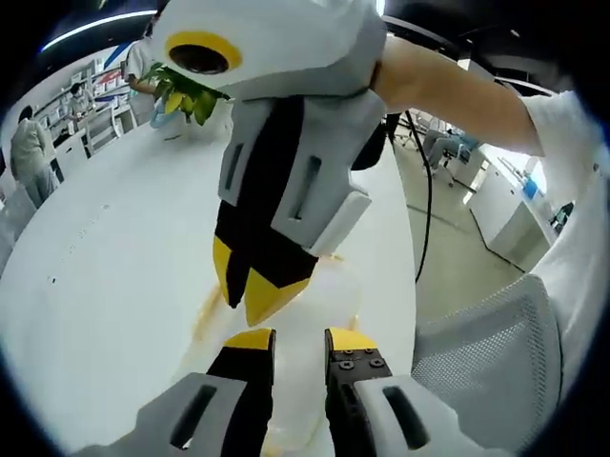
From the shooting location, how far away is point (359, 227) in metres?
0.320

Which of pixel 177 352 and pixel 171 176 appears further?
pixel 171 176

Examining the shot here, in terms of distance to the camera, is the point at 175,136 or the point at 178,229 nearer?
the point at 178,229

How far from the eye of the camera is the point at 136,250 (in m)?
0.231

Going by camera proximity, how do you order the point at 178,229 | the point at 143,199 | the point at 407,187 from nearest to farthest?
the point at 178,229 → the point at 143,199 → the point at 407,187

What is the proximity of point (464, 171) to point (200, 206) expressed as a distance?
3162 mm

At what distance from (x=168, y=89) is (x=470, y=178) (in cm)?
335.5

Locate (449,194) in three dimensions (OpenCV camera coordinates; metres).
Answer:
(1.824, -0.507, 1.976)

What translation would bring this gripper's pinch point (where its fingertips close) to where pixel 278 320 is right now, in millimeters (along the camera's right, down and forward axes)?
(-23, 42, 81)

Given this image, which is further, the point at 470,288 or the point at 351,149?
the point at 470,288

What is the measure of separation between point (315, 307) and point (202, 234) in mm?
188

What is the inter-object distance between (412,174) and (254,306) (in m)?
2.506

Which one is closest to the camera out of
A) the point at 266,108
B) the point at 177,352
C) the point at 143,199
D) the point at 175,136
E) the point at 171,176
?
the point at 266,108

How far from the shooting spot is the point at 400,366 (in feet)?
0.579

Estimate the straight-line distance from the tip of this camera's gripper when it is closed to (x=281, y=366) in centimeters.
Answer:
9.5

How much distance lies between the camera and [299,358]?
179 mm

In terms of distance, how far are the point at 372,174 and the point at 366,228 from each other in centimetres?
20.0

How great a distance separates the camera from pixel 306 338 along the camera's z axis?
0.195 meters

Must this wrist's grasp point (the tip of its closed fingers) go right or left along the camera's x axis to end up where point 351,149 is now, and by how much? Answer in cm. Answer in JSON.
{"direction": "right", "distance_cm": 1.9}

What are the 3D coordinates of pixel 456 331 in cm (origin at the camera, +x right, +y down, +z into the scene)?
(18.2, 11.4, 16.5)

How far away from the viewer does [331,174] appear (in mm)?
68

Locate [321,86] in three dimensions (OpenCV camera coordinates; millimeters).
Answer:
(7, -52, 56)

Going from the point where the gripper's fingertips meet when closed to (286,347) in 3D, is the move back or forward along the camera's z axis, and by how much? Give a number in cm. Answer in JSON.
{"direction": "forward", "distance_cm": 6.2}

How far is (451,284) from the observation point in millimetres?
1144

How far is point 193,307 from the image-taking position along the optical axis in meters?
0.198

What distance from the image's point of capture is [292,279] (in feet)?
0.288

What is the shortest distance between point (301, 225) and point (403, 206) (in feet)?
1.228
